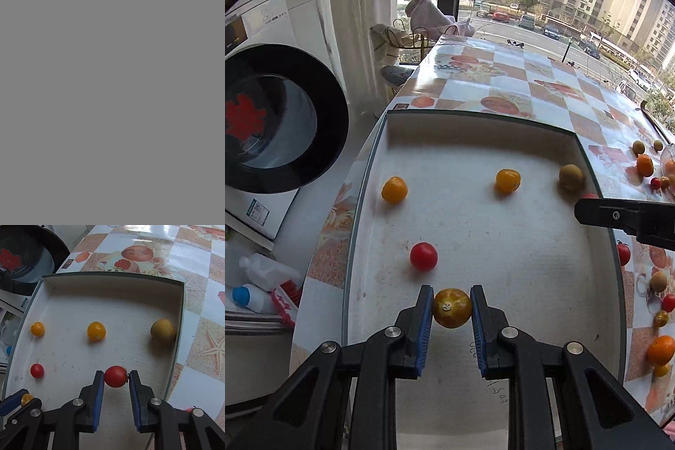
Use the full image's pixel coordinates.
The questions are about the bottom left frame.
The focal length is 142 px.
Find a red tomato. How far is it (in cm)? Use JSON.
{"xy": [116, 376], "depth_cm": 11.5}
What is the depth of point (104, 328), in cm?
15.9
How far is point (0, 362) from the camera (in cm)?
41.6
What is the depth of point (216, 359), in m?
0.13
